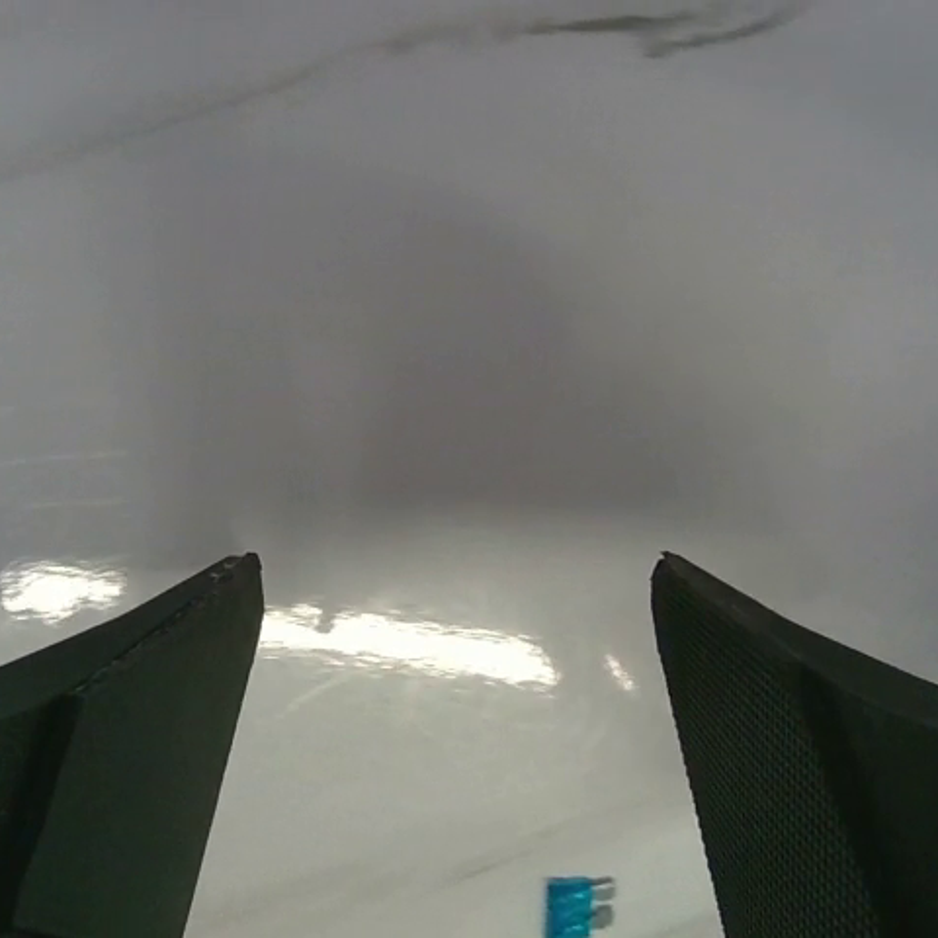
Euclidean distance to the small blue fuse from fingertips: 0.12 meters.
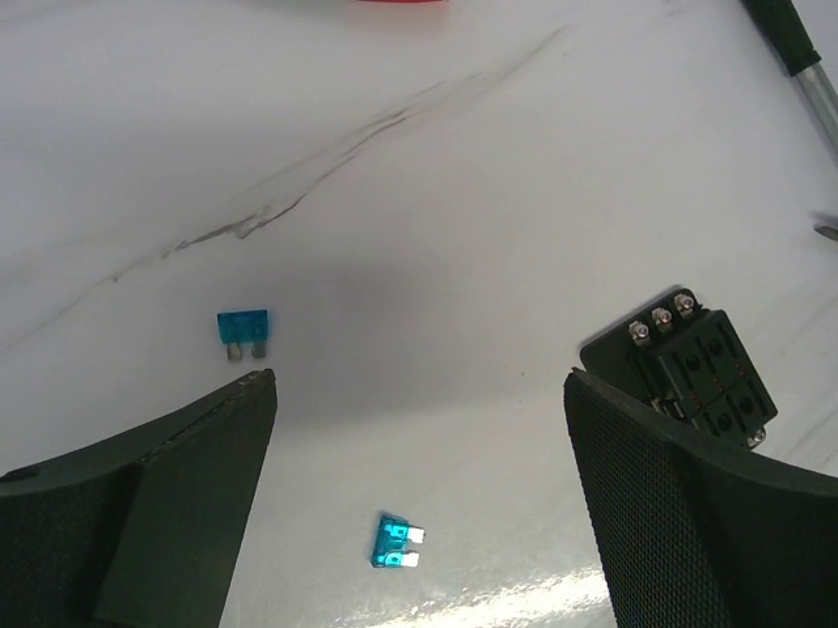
Euclidean distance to the blue fuse near (240, 327) from fingertips: 0.08 meters.
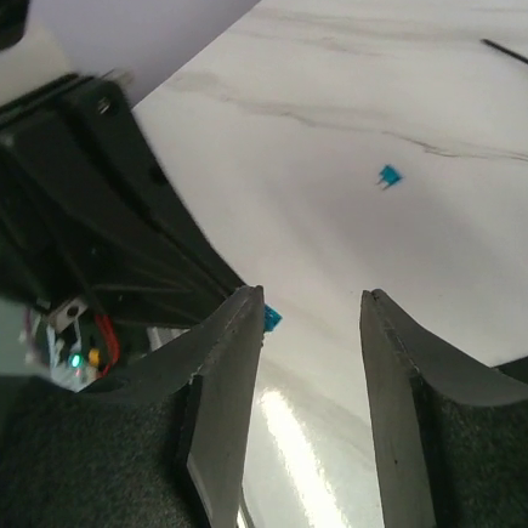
Euclidean distance to the blue fuse near (391, 176) from fingertips: 0.29 meters.
